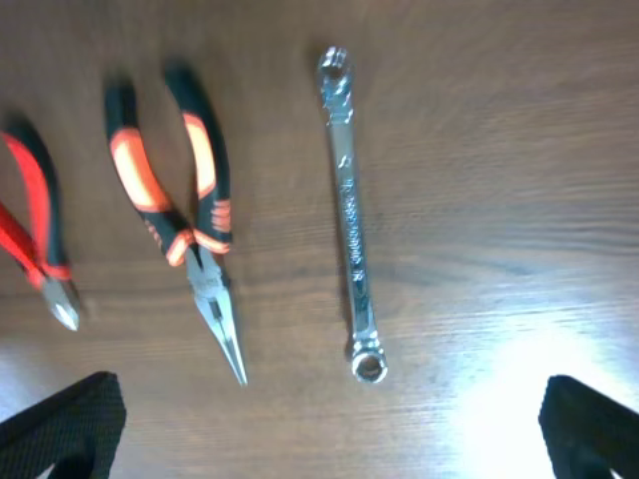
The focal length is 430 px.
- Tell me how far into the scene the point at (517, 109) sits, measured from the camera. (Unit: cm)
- 20.5 centimeters.
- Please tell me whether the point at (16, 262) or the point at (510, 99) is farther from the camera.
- The point at (16, 262).
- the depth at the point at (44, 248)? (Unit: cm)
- 23.0 centimeters.
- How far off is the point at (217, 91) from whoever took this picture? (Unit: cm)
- 21.6 centimeters.
